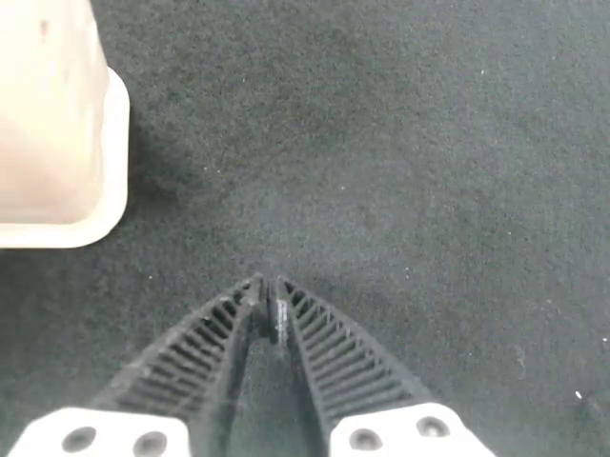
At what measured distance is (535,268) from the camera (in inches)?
8.28

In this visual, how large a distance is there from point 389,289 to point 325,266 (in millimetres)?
30

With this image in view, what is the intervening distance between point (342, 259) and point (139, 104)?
10.6cm

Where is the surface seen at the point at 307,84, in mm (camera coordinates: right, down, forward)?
(-4, -68, 202)

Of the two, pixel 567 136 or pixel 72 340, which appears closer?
pixel 72 340

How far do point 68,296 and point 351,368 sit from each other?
11.1cm

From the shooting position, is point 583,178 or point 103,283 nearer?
point 103,283

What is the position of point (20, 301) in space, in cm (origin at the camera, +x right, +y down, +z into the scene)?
(-10.1, 2.5, 14.7)

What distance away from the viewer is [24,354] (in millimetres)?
143

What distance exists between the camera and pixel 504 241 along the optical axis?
0.687 ft

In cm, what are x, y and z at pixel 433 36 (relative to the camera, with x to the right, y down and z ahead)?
(6.3, -10.3, 23.2)

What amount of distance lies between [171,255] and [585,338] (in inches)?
7.68

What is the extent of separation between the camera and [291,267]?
0.577 ft

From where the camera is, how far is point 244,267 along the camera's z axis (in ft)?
0.560

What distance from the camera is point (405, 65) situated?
0.221m

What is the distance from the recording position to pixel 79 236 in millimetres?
153

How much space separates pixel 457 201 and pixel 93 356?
167mm

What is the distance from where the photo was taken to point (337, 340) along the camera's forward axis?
0.104 meters

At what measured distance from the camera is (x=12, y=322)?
14.5 centimetres

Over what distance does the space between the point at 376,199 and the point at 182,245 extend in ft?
0.286
